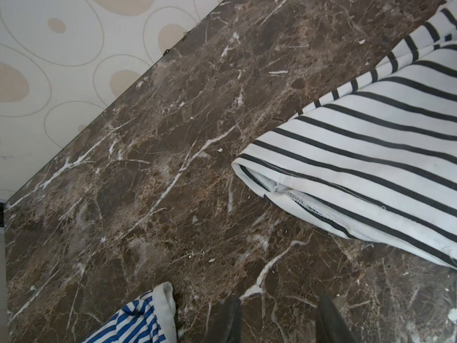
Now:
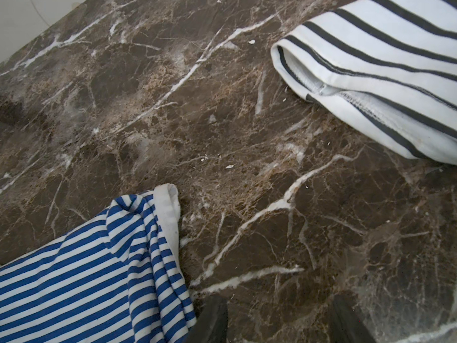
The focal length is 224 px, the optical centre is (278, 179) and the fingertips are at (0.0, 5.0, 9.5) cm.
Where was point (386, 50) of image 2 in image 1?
[317, 152]
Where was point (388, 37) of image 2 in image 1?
[317, 143]
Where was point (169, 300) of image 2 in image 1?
out of view
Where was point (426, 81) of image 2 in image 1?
[347, 180]
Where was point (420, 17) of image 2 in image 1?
[337, 127]
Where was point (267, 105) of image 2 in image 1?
[236, 203]
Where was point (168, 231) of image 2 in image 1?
[166, 328]
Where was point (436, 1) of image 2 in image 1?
[346, 116]
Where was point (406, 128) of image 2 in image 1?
[338, 219]
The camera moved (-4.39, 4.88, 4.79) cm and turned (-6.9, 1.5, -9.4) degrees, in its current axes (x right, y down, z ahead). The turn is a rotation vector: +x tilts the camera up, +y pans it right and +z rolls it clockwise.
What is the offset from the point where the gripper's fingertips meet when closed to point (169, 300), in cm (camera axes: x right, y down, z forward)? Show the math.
In image 1: out of view, so can't triangulate
Estimated depth ≈ 16.0 cm
Right of the camera ≈ -7.8 cm
Down from the camera ≈ 8.0 cm
From the fingertips = (right, down, depth) - fingertips = (-7.8, 8.0, 16.0) - (0.0, 5.0, 9.5) = (-7.8, 3.0, 6.5) cm
Between the fingers? no
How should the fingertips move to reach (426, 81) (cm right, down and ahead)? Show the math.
In image 1: (347, 180)
Lens distortion: small
Corrected for the turn = (347, 180) rotated by (6.9, -1.5, 9.4) degrees = (342, 164)
Shift in x = 342 - 426 = -84 px
Pixels from centre = 342 - 278 = 64 px
Depth = (focal length * move right - pixels from centre * move ahead) / shift = (224 * (-4.39) - 64 * 4.79) / (-84) = (-983.36 - 306.56) / (-84) = -1289.92 / (-84) = 15.4 cm
Right of the camera ≈ 10.2 cm
Down from the camera ≈ -6.3 cm
From the fingertips = (right, down, depth) - fingertips = (10.2, -6.3, 15.4) - (0.0, 5.0, 9.5) = (10.2, -11.3, 5.9) cm
Between the fingers? no
